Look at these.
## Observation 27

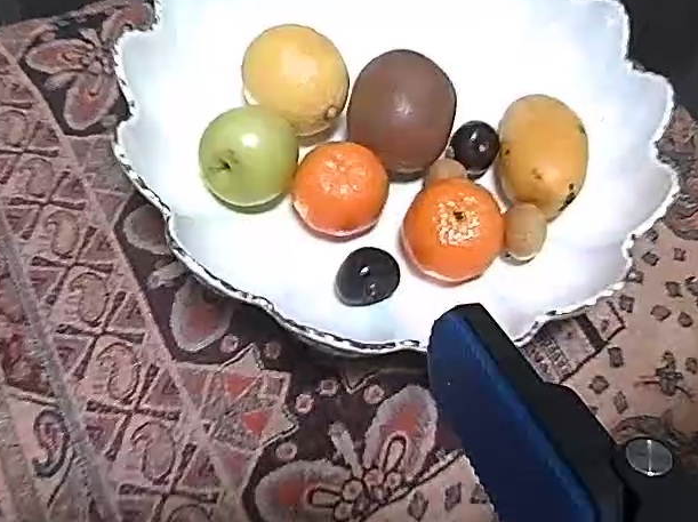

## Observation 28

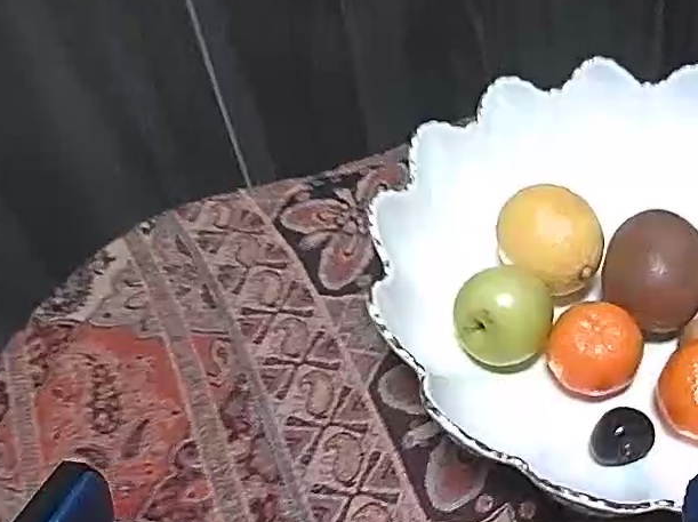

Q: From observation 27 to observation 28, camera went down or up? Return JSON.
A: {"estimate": "up"}
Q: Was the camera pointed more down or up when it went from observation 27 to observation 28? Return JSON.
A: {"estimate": "up"}
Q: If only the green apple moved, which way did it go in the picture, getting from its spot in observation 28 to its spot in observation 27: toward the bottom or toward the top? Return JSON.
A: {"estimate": "toward the top"}
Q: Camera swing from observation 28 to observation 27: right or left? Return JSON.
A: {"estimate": "right"}
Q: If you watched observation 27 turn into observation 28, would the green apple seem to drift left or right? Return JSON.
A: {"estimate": "right"}
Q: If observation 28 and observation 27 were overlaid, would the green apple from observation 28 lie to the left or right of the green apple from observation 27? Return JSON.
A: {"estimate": "right"}
